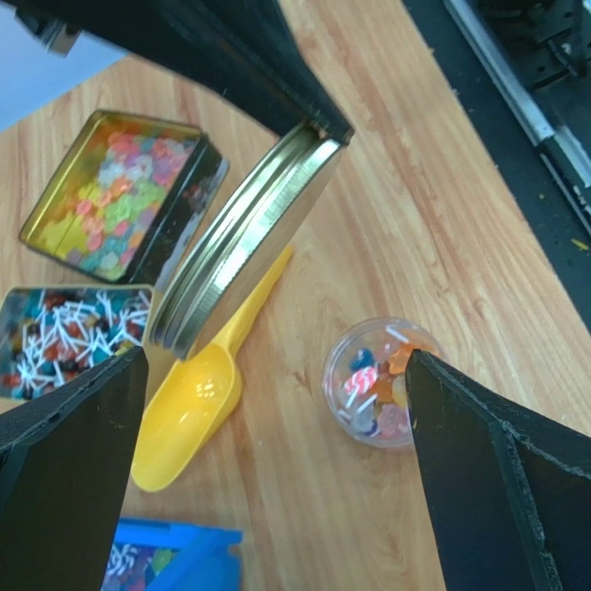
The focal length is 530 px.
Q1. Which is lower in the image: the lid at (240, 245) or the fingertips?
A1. the fingertips

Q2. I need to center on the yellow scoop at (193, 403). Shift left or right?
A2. left

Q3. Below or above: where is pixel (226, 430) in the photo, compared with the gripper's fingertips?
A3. below

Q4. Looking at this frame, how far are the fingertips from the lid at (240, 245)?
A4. 3.9 cm

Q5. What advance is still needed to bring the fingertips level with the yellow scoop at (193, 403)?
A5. 13.3 cm

